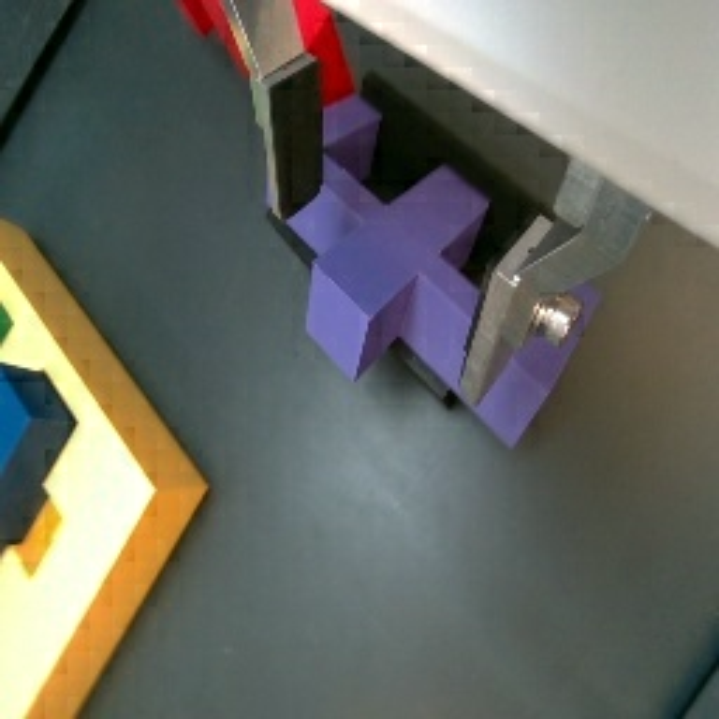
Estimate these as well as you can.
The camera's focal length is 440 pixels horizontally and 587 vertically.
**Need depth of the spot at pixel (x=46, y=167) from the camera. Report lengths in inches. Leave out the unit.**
14.1

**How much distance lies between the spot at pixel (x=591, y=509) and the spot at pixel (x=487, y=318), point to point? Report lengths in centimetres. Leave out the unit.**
14.8

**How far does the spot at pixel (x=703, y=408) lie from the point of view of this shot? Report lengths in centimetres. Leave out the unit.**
21.8

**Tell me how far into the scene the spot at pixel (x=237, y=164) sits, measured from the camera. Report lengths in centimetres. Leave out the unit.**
30.8

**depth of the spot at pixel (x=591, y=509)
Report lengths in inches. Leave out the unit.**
8.8

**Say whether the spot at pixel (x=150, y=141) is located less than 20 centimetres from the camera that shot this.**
no

